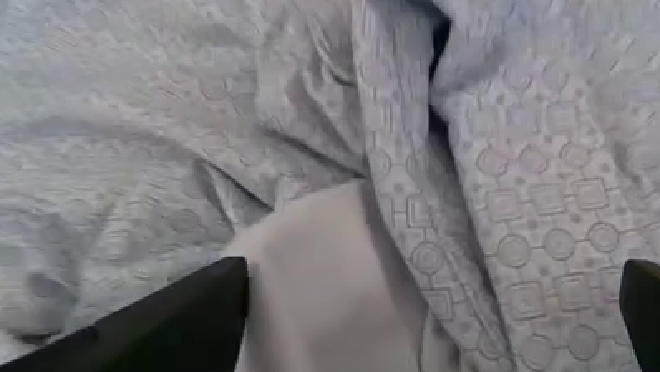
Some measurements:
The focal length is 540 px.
From the fingertips, the distance to the cloth at (x=229, y=50) comes to 0.11 m.
